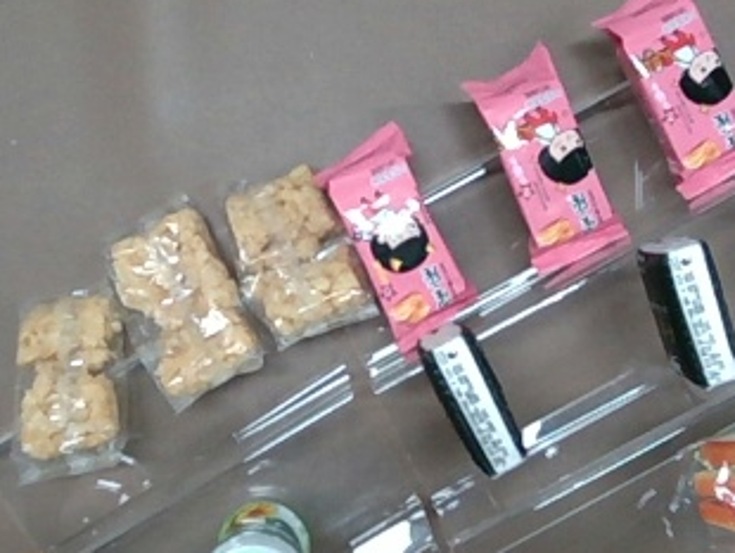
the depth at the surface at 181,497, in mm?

594 millimetres

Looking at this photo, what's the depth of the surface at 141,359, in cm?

56.9 centimetres

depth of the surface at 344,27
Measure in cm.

59.3 centimetres

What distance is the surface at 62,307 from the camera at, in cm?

57.2 centimetres

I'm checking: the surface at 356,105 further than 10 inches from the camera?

yes

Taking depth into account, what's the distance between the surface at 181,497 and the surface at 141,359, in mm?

98 millimetres

